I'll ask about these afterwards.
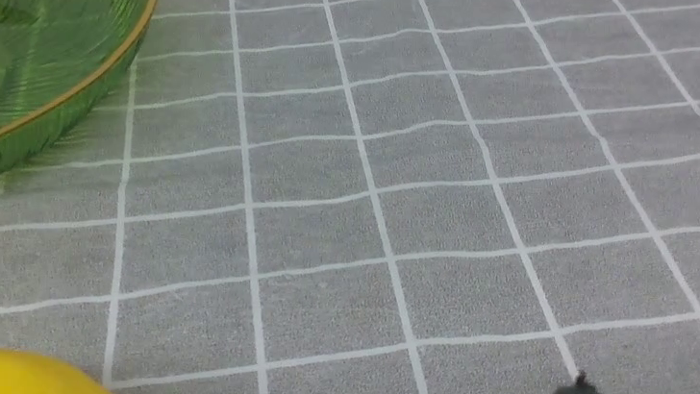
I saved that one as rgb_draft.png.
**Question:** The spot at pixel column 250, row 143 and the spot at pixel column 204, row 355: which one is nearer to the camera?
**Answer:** Pretty sure it's the spot at pixel column 204, row 355.

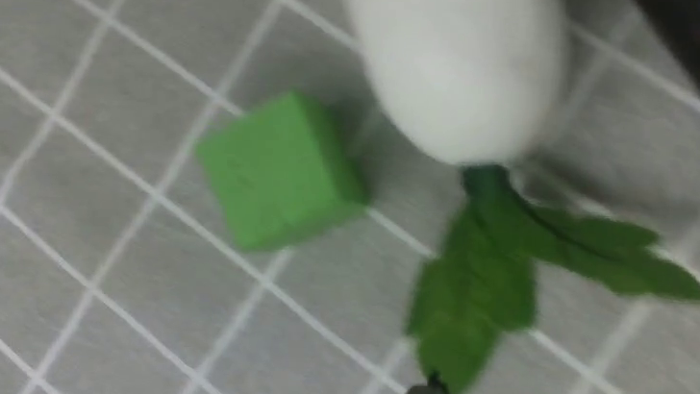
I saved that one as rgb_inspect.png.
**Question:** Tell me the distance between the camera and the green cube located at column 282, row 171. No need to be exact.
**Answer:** About 247 mm.

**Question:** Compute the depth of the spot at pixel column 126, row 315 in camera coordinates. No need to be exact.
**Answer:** The camera is 297 mm from the spot at pixel column 126, row 315.

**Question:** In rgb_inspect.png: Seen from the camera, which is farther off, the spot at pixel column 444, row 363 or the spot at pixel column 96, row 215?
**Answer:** The spot at pixel column 96, row 215 sits farther back.

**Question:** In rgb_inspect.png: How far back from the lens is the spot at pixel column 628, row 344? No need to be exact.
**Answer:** Somewhere near 251 mm.

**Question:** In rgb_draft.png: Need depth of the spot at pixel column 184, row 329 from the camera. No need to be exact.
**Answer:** The spot at pixel column 184, row 329 sits about 283 mm away.

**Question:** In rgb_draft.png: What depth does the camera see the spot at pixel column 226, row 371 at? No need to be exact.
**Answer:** It's roughly 269 mm from the lens.

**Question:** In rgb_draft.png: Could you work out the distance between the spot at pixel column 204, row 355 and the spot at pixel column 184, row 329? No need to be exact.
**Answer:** I get 13 mm.

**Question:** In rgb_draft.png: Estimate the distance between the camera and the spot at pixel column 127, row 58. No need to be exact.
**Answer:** It's 361 mm away.

